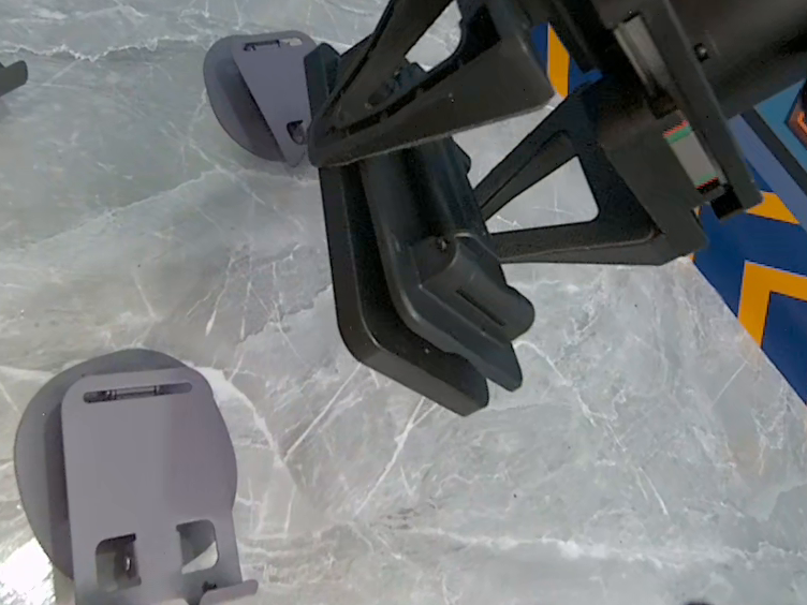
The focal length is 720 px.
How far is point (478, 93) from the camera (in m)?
0.185
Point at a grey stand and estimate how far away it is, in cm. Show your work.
Location: (123, 452)
Endpoints: (28, 516), (234, 460)
Size in pixels = sqrt((234 - 28)^2 + (516 - 460)^2) = 213 px
Physical size: about 7.4 cm
Depth = focal length * physical size / size in pixels = 720 * 7.4 / 213 = 25.0 cm
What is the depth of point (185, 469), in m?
0.267
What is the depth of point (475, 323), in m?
0.210
